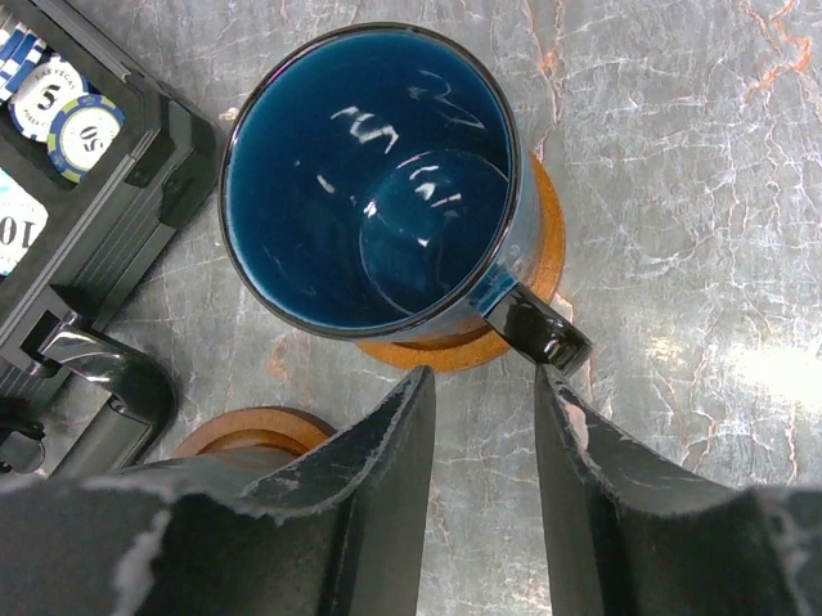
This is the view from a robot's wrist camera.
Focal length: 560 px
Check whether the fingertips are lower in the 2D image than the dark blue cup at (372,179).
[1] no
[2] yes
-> [2]
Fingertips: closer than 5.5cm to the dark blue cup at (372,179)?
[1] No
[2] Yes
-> [1]
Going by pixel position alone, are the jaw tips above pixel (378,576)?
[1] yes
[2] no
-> [1]
